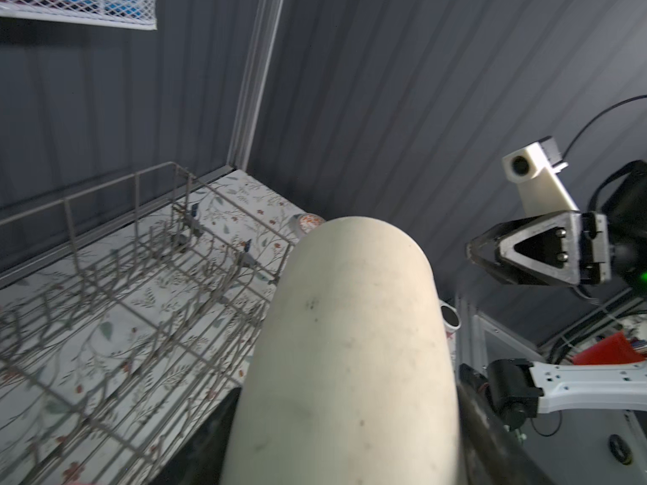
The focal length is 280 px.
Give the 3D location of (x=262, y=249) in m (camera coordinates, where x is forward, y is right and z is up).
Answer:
(0.643, -0.131, -0.014)

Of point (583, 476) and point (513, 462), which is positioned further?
point (583, 476)

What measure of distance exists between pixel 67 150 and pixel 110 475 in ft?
1.310

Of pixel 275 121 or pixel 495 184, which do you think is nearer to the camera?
pixel 495 184

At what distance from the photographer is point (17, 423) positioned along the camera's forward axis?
33.9 centimetres

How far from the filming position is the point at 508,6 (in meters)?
0.469

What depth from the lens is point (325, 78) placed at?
0.652 metres

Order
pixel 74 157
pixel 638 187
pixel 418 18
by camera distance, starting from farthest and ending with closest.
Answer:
pixel 418 18 > pixel 74 157 > pixel 638 187

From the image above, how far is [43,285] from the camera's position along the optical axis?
0.441 meters

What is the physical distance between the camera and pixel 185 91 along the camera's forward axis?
571 mm

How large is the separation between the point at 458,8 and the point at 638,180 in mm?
426

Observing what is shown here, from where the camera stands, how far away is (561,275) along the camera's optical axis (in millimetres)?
242

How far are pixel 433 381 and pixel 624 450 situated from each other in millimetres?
958

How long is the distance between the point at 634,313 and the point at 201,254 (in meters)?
0.970

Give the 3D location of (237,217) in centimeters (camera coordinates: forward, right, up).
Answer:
(68.1, -19.6, 5.3)

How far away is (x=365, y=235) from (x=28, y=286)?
534mm

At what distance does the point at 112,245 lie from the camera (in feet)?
1.713

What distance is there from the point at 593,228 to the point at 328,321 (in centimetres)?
29.9

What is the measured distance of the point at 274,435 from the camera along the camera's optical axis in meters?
0.064

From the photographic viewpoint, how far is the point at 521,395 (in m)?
0.430

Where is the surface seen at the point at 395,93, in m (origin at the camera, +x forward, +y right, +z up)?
(0.606, 0.160, 0.303)

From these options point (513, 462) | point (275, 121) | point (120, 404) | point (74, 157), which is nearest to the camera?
point (513, 462)

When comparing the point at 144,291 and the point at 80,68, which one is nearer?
the point at 80,68
